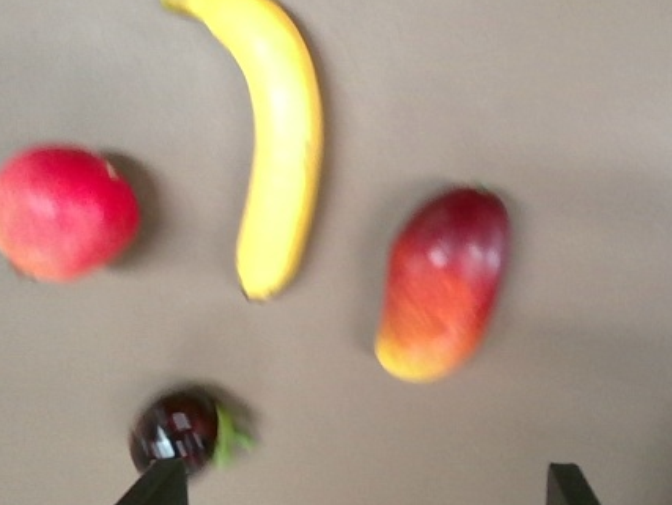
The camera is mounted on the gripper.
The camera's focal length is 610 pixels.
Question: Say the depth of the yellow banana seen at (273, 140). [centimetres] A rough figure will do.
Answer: 35 centimetres.

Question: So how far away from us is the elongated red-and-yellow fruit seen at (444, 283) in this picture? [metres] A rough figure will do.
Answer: Roughly 0.33 metres from the viewpoint.

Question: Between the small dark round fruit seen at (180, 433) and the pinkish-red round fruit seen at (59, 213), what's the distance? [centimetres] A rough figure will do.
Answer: roughly 15 centimetres

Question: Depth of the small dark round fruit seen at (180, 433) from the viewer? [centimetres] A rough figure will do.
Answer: Maybe 39 centimetres.

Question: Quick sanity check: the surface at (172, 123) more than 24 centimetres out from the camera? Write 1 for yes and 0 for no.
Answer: 1

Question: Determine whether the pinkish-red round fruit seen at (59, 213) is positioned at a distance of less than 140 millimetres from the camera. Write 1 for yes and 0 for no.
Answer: 0

